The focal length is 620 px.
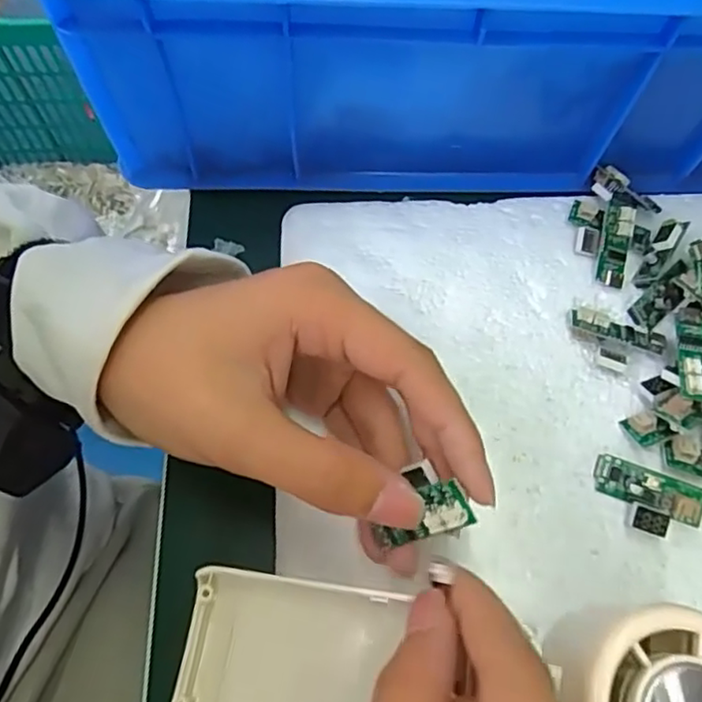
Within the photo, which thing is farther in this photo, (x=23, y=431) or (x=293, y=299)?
(x=23, y=431)

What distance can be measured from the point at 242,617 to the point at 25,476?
0.106 metres

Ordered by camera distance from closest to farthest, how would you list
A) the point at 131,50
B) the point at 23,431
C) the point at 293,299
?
the point at 293,299, the point at 131,50, the point at 23,431

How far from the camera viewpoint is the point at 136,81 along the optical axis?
24.4 centimetres

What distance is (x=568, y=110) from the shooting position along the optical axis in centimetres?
26.8

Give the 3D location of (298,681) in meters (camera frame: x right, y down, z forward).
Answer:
(-0.015, 0.095, 0.208)

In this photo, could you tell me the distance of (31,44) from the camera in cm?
81.1

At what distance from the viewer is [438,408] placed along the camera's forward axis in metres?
0.199

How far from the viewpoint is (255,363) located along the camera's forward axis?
20.4cm

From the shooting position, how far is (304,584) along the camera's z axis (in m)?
0.214

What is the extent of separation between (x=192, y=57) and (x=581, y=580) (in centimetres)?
24.4

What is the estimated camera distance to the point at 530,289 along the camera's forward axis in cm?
28.2

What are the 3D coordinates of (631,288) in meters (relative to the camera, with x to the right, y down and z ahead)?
(0.129, -0.031, 0.279)

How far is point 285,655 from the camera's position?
21.1cm

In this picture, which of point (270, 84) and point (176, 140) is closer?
point (270, 84)

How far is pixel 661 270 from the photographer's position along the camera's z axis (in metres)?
0.274

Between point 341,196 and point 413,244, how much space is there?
0.152ft

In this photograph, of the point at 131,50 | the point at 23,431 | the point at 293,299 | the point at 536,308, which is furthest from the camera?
the point at 536,308

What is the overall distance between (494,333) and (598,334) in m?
0.045

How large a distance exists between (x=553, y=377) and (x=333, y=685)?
0.456 feet

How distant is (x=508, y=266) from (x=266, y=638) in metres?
0.176

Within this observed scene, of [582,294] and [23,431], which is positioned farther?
[582,294]

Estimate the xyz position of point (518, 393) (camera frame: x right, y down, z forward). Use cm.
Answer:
(7.0, 1.5, 26.4)
